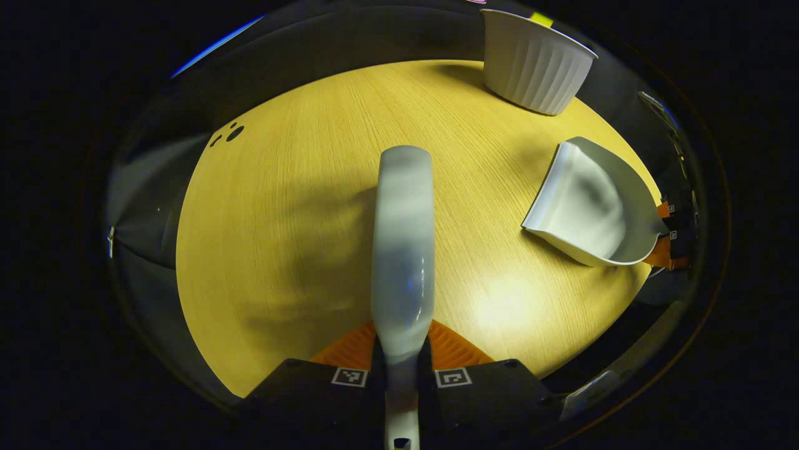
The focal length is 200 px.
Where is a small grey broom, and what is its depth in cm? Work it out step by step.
Pixel: (403, 250)
Endpoints: (371, 297), (434, 298)
Apparent size = √((434 - 371)² + (298 - 297)²) = 63 px
Actual size ≈ 3.2 cm
Depth = focal length × actual size / apparent size = 200 × 3.2 / 63 = 10.2 cm
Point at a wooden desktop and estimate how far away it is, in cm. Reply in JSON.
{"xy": [281, 237], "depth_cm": 15.9}
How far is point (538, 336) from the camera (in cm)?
11.7
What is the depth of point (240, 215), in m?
0.17
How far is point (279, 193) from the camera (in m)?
0.17
